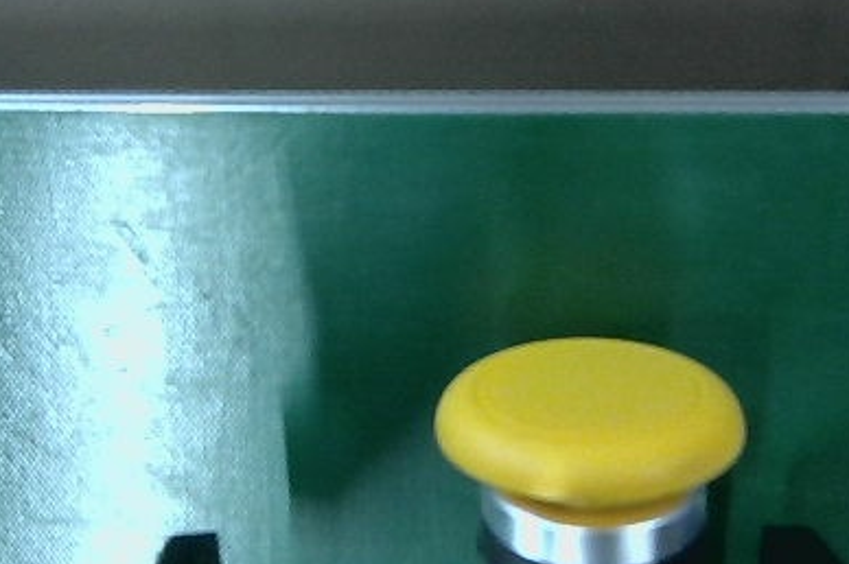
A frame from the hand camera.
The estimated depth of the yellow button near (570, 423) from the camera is thirteen centimetres.
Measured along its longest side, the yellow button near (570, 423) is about four centimetres.
